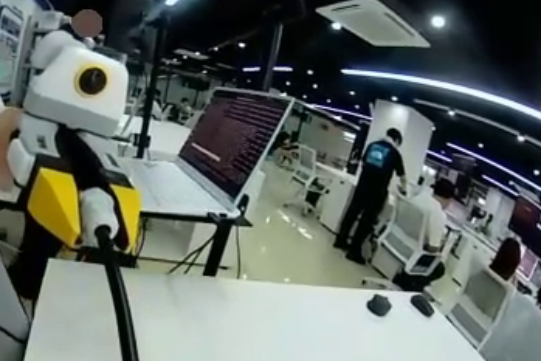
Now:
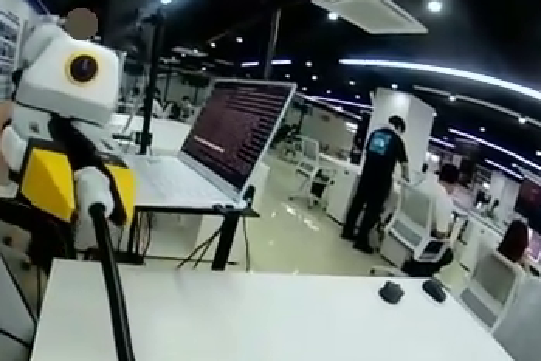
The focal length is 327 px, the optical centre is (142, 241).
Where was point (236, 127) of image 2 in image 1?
[233, 137]
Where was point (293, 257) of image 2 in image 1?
[285, 265]
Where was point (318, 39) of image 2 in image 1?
[320, 48]
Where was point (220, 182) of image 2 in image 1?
[215, 190]
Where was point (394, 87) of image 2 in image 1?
[394, 99]
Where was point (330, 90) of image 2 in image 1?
[330, 99]
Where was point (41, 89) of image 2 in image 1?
[49, 99]
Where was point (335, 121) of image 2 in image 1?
[334, 130]
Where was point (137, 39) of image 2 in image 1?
[139, 41]
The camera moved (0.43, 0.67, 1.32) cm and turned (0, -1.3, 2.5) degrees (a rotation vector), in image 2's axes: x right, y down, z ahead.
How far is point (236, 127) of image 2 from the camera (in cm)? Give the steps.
In image 1: (233, 137)
Lens distortion: too large to triangulate
Depth ≈ 62.6 cm
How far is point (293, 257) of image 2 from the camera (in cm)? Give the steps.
In image 1: (285, 265)
Lens distortion: too large to triangulate
Depth ≈ 259.3 cm
